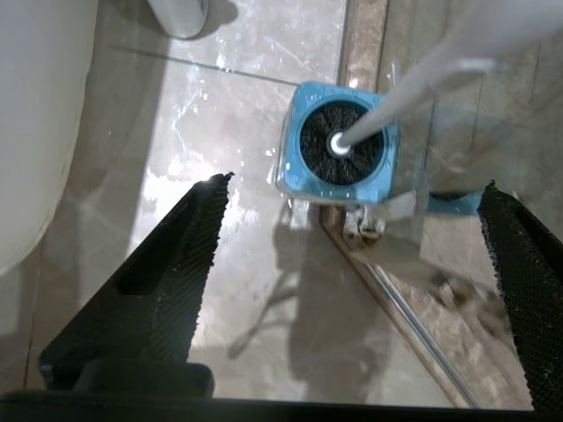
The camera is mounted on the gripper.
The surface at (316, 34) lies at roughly 509 millimeters from the camera.
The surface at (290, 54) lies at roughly 505 millimeters from the camera.
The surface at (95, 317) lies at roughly 73 millimeters from the camera.
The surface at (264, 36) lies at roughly 499 millimeters from the camera.
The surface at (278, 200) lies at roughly 513 millimeters from the camera.
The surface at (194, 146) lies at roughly 497 millimeters from the camera.
